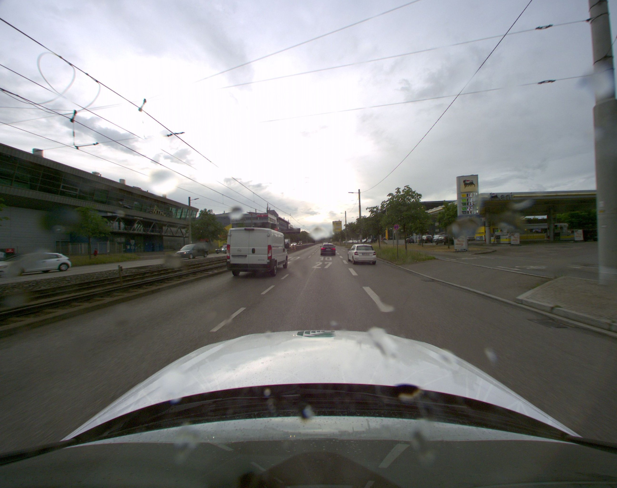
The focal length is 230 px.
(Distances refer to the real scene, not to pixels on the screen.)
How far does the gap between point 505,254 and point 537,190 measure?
1541cm

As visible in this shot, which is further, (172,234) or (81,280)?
(172,234)

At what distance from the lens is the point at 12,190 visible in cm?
3266

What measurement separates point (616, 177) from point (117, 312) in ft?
42.2

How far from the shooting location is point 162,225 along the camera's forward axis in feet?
219

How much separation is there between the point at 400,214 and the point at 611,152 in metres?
11.6

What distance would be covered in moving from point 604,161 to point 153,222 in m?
71.2

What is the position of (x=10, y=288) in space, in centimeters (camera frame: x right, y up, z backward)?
(-1166, -174, -889)

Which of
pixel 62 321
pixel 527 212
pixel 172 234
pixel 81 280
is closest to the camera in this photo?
pixel 62 321

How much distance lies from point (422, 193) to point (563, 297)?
14.5 metres

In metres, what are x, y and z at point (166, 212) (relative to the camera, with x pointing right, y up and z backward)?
(-42.90, 8.58, -67.62)

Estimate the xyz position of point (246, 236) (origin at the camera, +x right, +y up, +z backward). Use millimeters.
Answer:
(-2763, 238, -9537)

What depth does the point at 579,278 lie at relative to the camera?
723 centimetres

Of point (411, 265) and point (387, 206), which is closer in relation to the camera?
point (411, 265)

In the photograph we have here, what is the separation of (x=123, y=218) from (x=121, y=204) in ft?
12.3

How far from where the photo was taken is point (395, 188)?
19.1 m

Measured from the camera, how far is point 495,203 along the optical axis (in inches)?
1160

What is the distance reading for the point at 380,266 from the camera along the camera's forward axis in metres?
15.4

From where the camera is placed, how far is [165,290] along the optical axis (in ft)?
24.4

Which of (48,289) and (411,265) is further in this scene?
(411,265)

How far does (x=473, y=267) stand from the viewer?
11906 millimetres

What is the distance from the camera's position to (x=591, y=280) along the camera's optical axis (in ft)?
22.7

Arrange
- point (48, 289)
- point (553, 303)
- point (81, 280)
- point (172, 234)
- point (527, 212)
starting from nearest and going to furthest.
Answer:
point (553, 303), point (48, 289), point (81, 280), point (527, 212), point (172, 234)
